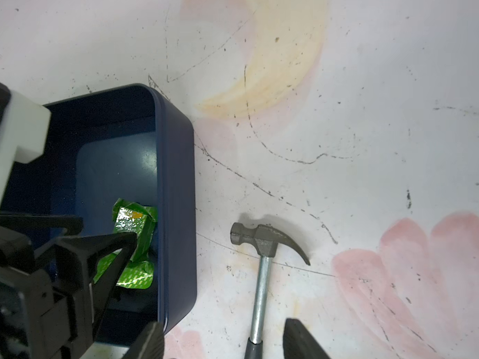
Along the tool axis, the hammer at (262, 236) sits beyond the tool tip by 0.094 m.
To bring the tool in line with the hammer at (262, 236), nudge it right.
